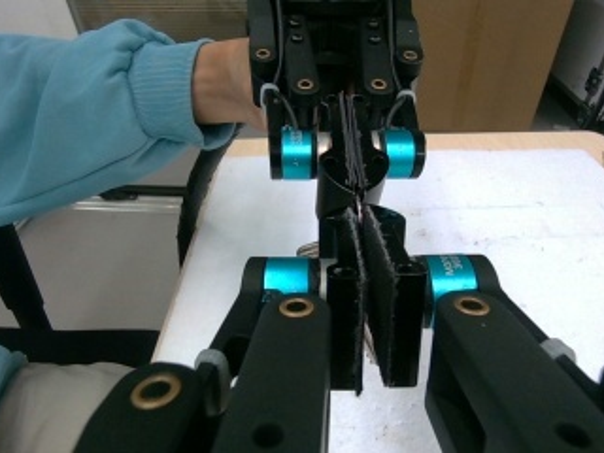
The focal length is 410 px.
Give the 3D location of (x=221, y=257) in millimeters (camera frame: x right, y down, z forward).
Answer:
(-81, 32, 420)

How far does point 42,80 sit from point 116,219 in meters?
1.331

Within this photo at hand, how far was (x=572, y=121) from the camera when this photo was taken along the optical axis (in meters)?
1.969

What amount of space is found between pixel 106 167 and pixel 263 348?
0.304 metres

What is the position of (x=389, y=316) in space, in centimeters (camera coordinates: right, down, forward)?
(1.8, 1.8, 8.2)

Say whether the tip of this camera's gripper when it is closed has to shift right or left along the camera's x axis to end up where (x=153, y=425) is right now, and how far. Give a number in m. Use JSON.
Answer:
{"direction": "left", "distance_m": 0.030}

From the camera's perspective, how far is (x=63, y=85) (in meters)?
0.296

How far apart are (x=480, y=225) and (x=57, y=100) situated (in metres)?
0.406

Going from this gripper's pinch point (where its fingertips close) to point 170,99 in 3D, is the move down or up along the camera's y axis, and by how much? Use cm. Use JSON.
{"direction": "up", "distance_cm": 9.4}

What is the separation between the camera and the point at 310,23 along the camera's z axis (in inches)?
6.93

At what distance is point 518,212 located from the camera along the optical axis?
1.492 feet

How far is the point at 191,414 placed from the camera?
5.1cm

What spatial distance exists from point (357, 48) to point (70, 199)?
0.271 meters

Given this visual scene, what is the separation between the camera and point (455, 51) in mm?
1712

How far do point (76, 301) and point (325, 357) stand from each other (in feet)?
4.524

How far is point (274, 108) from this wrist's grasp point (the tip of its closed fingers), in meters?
0.066

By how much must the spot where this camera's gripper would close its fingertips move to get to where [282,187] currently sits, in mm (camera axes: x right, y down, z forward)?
(-37, -55, 402)

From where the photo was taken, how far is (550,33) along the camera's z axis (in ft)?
5.443

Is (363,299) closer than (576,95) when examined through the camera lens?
Yes

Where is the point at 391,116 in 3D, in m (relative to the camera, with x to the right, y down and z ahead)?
(0.035, -0.043, 0.160)

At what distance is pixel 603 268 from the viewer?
38.3cm

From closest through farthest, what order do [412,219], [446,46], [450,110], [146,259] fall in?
[412,219] → [146,259] → [446,46] → [450,110]

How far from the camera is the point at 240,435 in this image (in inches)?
1.81

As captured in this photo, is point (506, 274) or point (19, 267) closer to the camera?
point (506, 274)

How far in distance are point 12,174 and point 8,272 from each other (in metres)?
0.355

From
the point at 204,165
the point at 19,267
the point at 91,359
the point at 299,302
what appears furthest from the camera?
the point at 19,267
